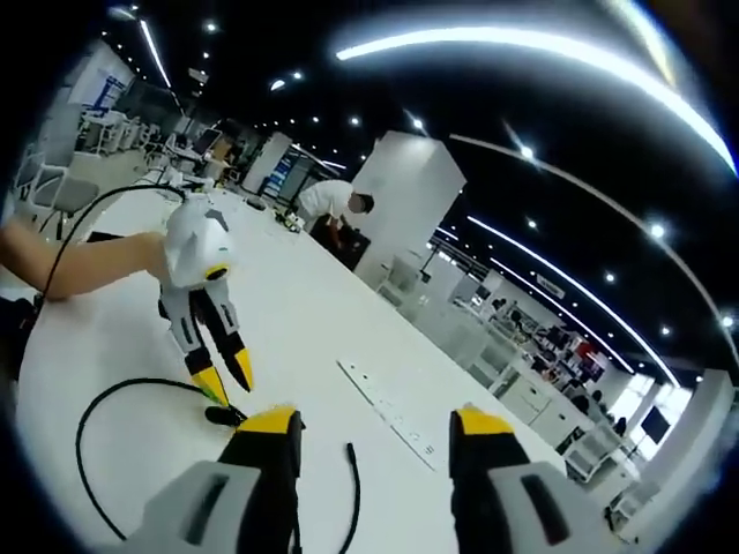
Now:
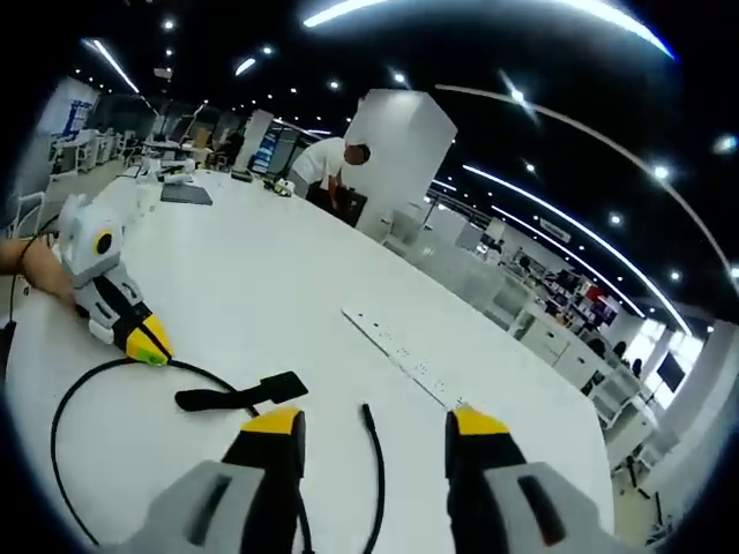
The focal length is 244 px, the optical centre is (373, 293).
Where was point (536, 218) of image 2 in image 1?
[533, 274]
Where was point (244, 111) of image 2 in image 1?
[265, 130]
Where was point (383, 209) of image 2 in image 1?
[385, 254]
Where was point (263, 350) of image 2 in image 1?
[269, 389]
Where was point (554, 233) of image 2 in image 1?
[549, 289]
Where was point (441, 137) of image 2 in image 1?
[450, 187]
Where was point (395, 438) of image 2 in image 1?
[371, 473]
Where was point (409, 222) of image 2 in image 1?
[408, 269]
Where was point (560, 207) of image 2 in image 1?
[558, 264]
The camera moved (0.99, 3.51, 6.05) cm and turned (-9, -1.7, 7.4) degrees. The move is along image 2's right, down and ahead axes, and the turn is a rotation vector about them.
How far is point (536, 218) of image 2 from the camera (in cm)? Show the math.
Match in image 1: (533, 274)
Lens distortion: too large to triangulate
Estimated depth ~ 474.6 cm
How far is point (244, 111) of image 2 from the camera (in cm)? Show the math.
Match in image 1: (265, 130)
Lens distortion: too large to triangulate
Estimated depth ~ 418.5 cm
